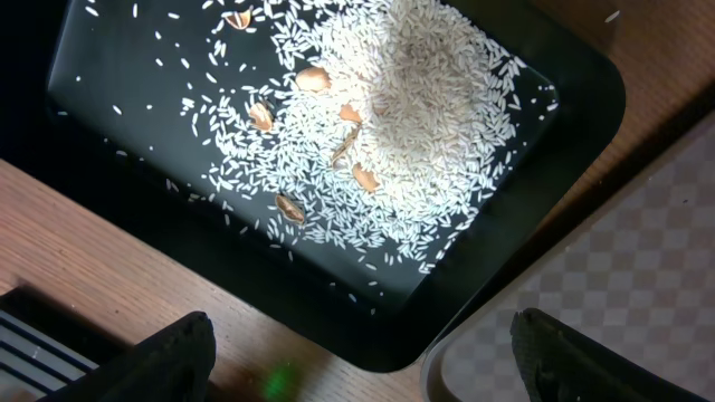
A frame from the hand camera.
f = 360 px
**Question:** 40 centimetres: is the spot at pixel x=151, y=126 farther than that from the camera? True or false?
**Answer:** false

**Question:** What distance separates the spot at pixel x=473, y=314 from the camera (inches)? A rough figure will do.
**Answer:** 9 inches

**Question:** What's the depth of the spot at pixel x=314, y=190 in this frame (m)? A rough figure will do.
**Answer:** 0.21 metres

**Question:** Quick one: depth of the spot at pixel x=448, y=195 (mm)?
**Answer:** 202 millimetres

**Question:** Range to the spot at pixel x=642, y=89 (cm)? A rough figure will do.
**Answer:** 18 centimetres

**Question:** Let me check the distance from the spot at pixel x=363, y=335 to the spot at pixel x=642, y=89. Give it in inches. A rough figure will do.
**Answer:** 8 inches

